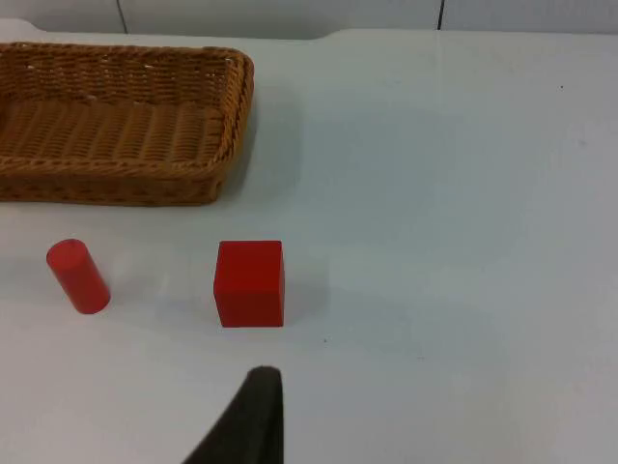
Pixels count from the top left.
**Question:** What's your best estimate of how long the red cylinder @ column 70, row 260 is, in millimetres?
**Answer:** 65 millimetres

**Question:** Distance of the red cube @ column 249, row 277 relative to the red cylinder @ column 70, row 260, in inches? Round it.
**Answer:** 5 inches

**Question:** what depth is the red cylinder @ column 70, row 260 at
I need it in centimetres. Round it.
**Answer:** 42 centimetres

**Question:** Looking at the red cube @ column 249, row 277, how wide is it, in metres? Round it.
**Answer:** 0.05 metres

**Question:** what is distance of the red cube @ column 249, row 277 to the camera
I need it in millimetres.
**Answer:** 422 millimetres

